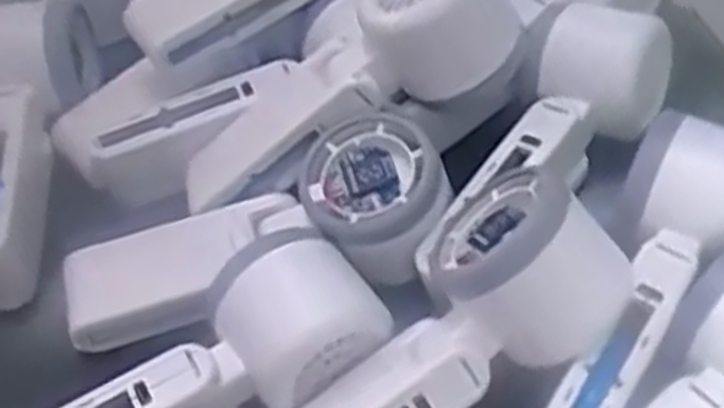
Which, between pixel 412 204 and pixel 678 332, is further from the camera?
pixel 412 204

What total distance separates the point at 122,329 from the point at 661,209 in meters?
0.223

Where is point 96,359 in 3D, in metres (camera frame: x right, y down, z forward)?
(-0.111, 0.065, 0.430)

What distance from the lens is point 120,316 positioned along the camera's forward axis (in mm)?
415

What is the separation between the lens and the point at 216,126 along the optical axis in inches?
18.09

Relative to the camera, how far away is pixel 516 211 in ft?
1.185

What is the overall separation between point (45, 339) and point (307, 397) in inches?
4.73

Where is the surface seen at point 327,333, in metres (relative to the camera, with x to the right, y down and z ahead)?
(-0.013, 0.047, 0.371)

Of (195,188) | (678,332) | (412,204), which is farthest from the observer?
(195,188)

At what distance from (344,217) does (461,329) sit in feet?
0.237

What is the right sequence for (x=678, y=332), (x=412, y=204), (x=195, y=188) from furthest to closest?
(x=195, y=188), (x=412, y=204), (x=678, y=332)

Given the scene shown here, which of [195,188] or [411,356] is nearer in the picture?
[411,356]

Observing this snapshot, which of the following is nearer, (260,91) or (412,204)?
(412,204)

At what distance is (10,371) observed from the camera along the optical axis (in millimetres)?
436

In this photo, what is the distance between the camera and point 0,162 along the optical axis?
0.438 meters

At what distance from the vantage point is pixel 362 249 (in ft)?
1.324

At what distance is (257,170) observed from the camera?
43.7 centimetres

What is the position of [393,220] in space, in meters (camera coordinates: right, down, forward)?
(0.013, 0.007, 0.399)

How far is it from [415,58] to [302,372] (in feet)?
0.453

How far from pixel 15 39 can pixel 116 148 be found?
89mm

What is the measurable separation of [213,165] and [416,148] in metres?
0.098

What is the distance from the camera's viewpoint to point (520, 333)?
37.2 centimetres

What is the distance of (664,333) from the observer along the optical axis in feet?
1.194
